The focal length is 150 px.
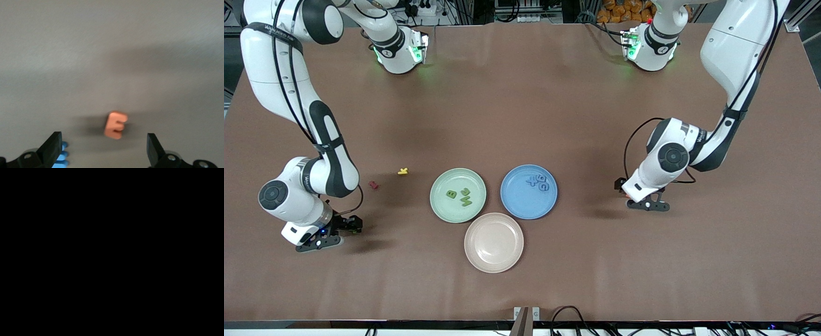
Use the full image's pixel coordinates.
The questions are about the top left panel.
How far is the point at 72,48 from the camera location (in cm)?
17.2

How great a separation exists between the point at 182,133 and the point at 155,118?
0.039 m

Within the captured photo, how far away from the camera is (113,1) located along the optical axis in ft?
0.525

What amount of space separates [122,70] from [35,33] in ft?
0.370

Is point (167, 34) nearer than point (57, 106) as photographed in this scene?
Yes

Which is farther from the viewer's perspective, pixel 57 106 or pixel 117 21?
pixel 57 106

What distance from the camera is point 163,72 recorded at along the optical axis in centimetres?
16.9

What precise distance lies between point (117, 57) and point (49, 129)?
129 mm

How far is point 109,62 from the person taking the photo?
0.563 ft

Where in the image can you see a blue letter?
(60, 157)

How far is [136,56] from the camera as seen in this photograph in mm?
168

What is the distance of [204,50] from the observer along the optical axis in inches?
6.35

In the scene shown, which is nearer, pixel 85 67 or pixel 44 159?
pixel 44 159

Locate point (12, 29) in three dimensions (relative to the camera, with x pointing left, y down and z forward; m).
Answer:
(0.119, -0.066, 0.174)

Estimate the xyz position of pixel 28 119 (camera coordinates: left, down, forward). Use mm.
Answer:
(110, 47, 192)

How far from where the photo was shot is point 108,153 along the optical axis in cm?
19.2

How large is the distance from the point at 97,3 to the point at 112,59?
0.212ft

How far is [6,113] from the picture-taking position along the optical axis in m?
0.193
